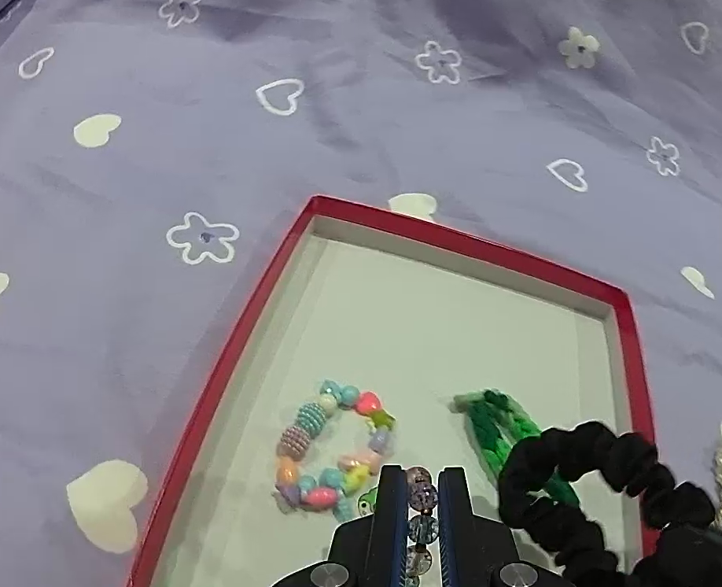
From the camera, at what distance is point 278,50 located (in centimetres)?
36.7

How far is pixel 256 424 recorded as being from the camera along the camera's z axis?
0.695 ft

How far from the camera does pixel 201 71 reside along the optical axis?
0.356 m

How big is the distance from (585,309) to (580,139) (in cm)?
19.2

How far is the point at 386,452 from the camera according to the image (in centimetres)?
21.3

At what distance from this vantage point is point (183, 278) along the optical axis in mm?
250

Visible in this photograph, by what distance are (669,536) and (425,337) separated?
16.8cm

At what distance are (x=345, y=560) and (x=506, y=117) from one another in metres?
0.391

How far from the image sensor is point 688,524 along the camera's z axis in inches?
4.53

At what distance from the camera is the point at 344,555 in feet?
0.272

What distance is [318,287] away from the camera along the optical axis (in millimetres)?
275

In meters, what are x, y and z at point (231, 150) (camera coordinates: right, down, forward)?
(-0.091, -0.100, 0.321)

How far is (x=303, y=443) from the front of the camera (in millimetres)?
202

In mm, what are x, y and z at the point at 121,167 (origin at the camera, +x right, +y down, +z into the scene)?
(-161, -88, 292)

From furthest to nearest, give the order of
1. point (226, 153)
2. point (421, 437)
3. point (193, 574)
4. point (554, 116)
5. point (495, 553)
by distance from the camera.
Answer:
point (554, 116) > point (226, 153) > point (421, 437) > point (193, 574) > point (495, 553)

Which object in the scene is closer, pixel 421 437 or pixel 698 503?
pixel 698 503

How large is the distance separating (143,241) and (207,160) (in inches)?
3.16

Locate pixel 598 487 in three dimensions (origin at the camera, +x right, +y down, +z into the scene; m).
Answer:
(0.120, 0.097, 0.212)

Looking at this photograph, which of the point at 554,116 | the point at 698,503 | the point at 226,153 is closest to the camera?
the point at 698,503

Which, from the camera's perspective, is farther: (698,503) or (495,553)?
(698,503)

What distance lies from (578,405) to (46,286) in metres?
0.304

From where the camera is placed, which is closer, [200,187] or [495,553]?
[495,553]

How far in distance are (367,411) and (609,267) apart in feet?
0.717
